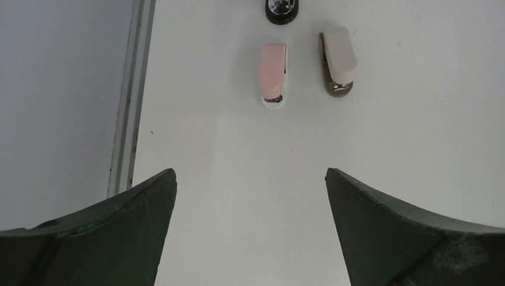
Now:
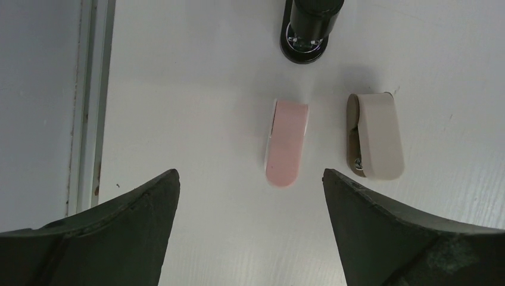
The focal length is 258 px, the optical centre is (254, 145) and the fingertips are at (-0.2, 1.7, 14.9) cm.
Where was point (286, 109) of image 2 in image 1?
[270, 46]
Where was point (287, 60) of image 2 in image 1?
[271, 23]
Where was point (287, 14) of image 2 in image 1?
out of view
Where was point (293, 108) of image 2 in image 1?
[275, 46]
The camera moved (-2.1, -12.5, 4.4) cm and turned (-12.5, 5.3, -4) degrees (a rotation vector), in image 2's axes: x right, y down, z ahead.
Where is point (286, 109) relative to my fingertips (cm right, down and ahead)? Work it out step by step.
In image 1: (270, 46)
Lens distortion: small
Corrected for the turn = (270, 46) rotated by (12.5, -5.3, 4) degrees = (256, -25)
Parallax in y = -25 - 109 = -134 px
Pixels from centre = -25 - 145 = -170 px
Depth = (focal length × move down - pixels from centre × move ahead) / parallax = (258 × (-12.5) - (-170) × 4.4) / (-134) = (-3225 - (-748)) / (-134) = -2477 / (-134) = 18.5 cm
Right of the camera = (x - centre x) × depth / focal length = (286 - 254) × 18.5 / 258 = 2.3 cm
Down from the camera = (y - centre y) × depth / focal length = (109 - 145) × 18.5 / 258 = -2.6 cm
Offset = (right, down, depth) - fingertips = (2.3, -2.6, 18.5) - (-0.2, 1.7, 14.9) = (2.5, -4.3, 3.6) cm
Between the fingers? no
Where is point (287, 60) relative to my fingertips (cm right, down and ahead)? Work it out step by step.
In image 1: (271, 23)
Lens distortion: small
Corrected for the turn = (271, 23) rotated by (12.5, -5.3, 4) degrees = (260, -54)
Parallax in y = -54 - 60 = -114 px
Pixels from centre = -54 - 145 = -199 px
Depth = (focal length × move down - pixels from centre × move ahead) / parallax = (258 × (-12.5) - (-199) × 4.4) / (-114) = (-3225 - (-875.6)) / (-114) = -2349.4 / (-114) = 20.6 cm
Right of the camera = (x - centre x) × depth / focal length = (287 - 254) × 20.6 / 258 = 2.6 cm
Down from the camera = (y - centre y) × depth / focal length = (60 - 145) × 20.6 / 258 = -6.8 cm
Offset = (right, down, depth) - fingertips = (2.6, -6.8, 20.6) - (-0.2, 1.7, 14.9) = (2.8, -8.5, 5.7) cm
Between the fingers? no
